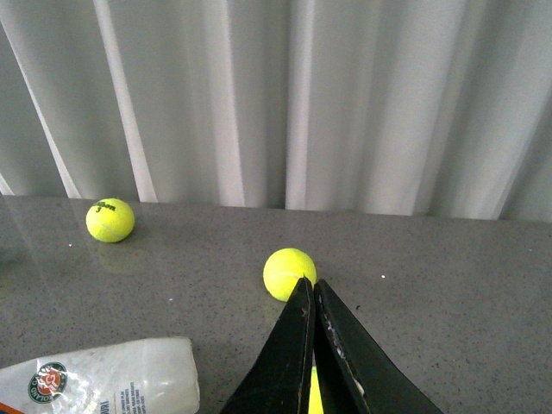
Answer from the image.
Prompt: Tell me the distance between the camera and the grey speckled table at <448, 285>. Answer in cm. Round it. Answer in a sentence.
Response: In camera coordinates, the grey speckled table at <448, 285> has a depth of 47 centimeters.

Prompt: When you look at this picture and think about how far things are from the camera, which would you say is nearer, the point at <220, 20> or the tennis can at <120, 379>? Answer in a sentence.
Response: Between the point at <220, 20> and the tennis can at <120, 379>, the lens is nearest to the tennis can at <120, 379>.

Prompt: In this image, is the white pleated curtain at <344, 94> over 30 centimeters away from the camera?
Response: Yes

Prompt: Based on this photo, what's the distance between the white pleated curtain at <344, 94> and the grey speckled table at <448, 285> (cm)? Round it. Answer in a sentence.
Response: Going straight from the white pleated curtain at <344, 94> to the grey speckled table at <448, 285> covers 32 centimeters.

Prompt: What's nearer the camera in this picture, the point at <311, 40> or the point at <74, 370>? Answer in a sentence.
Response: Of the point at <311, 40> and the point at <74, 370>, the one in front from the camera's view is the point at <74, 370>.

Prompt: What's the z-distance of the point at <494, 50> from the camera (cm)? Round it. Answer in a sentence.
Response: From the viewpoint of this photo, the point at <494, 50> is 50 centimeters away.

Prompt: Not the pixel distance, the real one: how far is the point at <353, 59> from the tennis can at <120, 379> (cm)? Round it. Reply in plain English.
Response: Straight-line distance, the point at <353, 59> to the tennis can at <120, 379>: 49 centimeters.

